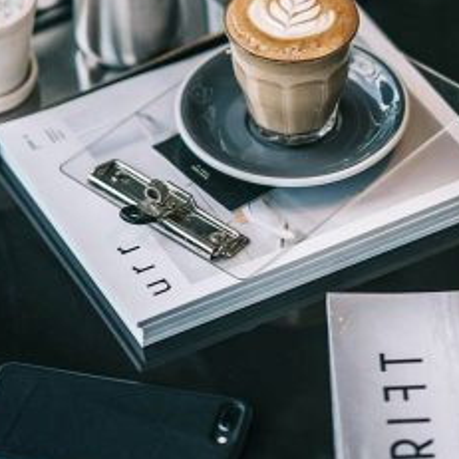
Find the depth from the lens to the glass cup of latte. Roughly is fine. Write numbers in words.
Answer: one hundred twenty-seven centimetres
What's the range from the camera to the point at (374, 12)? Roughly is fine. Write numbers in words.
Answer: one hundred forty-seven centimetres
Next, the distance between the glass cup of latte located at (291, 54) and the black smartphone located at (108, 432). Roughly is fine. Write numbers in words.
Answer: twenty-four centimetres
